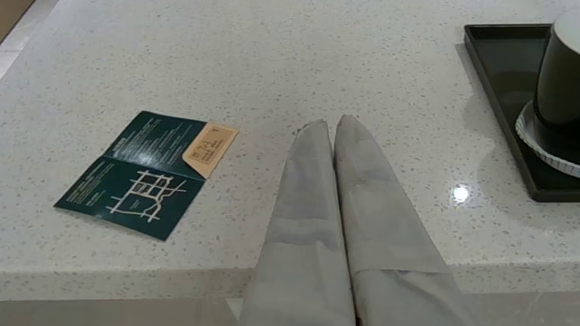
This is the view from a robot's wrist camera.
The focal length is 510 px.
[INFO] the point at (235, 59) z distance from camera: 21 in
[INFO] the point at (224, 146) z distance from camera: 17 in
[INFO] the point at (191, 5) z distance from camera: 25 in
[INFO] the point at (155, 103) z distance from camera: 19 in
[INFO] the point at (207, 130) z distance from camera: 18 in
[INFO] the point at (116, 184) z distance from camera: 16 in
